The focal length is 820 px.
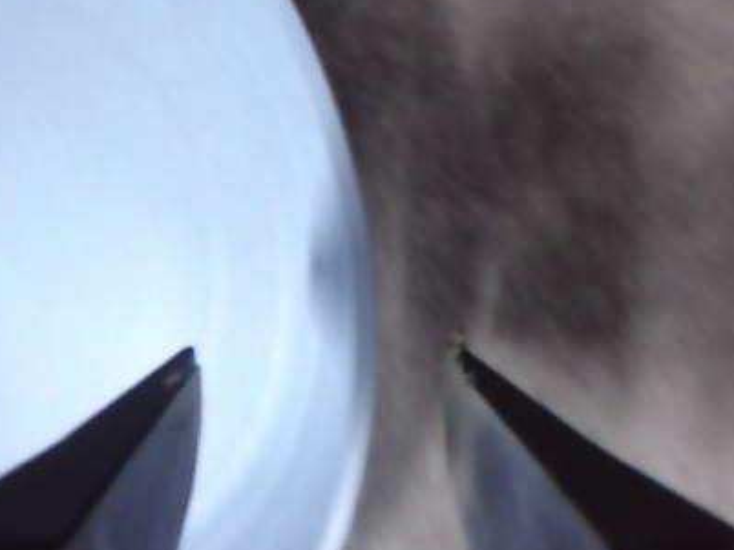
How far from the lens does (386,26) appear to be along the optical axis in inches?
5.54

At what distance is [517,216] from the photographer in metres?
0.139

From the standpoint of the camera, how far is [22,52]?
0.540 feet

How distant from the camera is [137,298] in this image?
16.6 centimetres

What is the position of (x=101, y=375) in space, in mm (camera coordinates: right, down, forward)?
(-56, 21, 172)

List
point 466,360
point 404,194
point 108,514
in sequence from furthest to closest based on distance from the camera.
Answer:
point 404,194 → point 466,360 → point 108,514

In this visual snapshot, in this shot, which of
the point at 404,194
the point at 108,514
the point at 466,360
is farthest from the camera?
the point at 404,194

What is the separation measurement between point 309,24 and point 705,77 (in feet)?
0.218

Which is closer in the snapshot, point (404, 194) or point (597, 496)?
point (597, 496)

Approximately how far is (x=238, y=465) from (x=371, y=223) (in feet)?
0.179

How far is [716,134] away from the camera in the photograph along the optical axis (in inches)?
4.91

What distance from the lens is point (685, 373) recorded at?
13.5 cm

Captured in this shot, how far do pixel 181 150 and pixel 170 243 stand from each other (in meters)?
0.019

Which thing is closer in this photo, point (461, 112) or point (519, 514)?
point (519, 514)

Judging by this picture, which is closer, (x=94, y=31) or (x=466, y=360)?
(x=466, y=360)

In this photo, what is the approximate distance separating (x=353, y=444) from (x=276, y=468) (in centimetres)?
1.7

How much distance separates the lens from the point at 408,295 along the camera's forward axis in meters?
0.151

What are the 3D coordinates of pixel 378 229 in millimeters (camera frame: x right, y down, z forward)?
(2, -8, 150)

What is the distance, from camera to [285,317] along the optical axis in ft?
0.508

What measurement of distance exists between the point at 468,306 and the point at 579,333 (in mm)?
19

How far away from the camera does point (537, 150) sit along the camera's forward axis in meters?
0.136

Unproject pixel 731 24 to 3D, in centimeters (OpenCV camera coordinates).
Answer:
(5.3, -3.7, 12.1)

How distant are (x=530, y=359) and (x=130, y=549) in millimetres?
75
